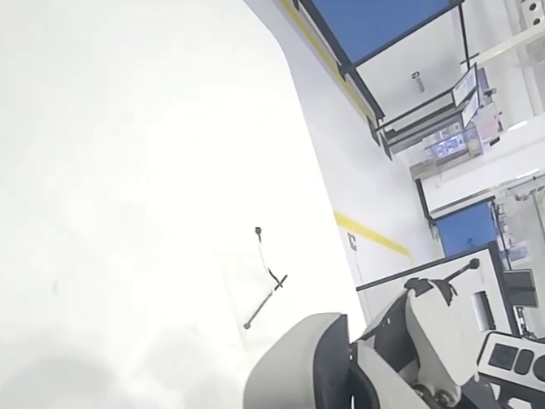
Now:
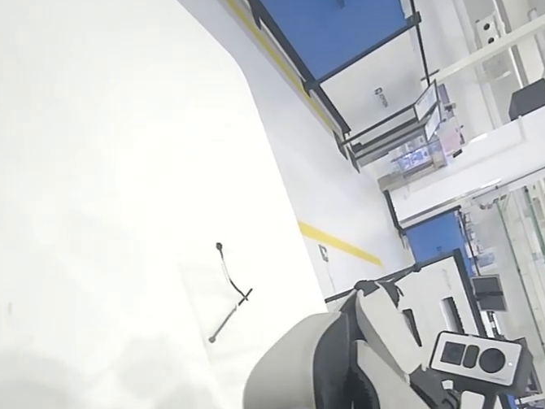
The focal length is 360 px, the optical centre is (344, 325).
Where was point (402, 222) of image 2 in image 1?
[432, 212]
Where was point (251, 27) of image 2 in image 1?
[290, 8]
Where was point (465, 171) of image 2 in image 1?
[502, 160]
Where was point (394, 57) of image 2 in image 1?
[434, 39]
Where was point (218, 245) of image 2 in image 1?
[257, 229]
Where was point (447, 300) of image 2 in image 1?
[479, 294]
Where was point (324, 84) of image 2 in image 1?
[360, 67]
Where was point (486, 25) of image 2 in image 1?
[533, 5]
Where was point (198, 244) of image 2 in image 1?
[232, 231]
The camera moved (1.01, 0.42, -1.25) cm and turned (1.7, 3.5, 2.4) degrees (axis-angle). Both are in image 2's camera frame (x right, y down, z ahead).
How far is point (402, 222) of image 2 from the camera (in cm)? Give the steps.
Same point in image 1: (432, 212)
Lens distortion: small
Without the rotation = (432, 212) rotated by (-1.7, -3.5, -2.4) degrees = (404, 222)
Shift in x = 404 - 402 = 2 px, too small to triangulate
Estimated depth ≈ 343.8 cm
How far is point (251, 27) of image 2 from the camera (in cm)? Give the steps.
Same point in image 1: (290, 8)
Lens distortion: small
Without the rotation = (290, 8) rotated by (-1.7, -3.5, -2.4) degrees = (256, 26)
Shift in x = 256 - 251 = 5 px, too small to triangulate
Estimated depth ≈ 179.6 cm
